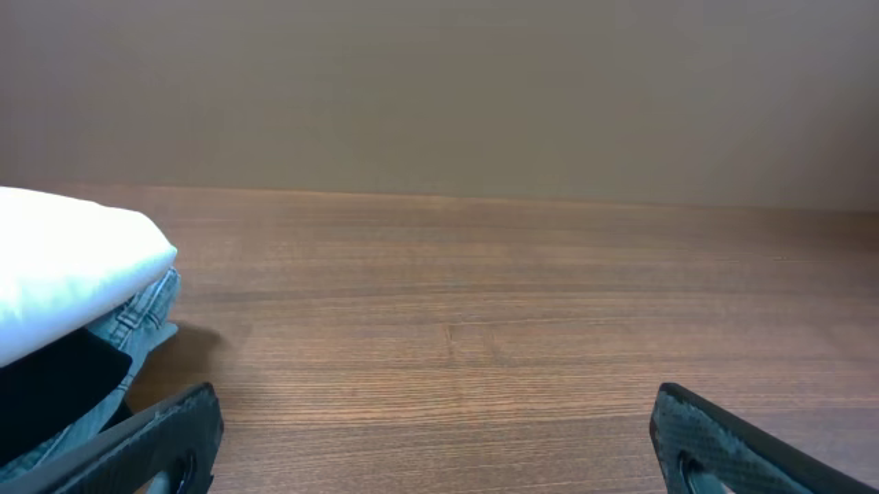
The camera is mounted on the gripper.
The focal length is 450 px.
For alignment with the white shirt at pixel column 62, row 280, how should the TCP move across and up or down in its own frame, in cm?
17.3 centimeters to the left, then 3.0 centimeters down.
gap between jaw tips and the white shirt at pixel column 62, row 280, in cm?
20.4 centimeters.
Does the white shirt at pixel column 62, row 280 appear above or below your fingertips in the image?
Above.
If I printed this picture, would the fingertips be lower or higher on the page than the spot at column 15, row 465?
Higher.
